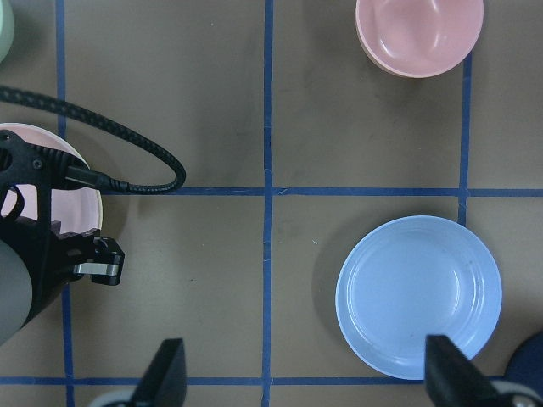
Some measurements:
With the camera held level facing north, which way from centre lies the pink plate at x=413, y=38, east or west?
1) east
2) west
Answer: 1
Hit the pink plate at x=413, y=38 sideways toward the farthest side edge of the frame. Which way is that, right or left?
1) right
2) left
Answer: 2
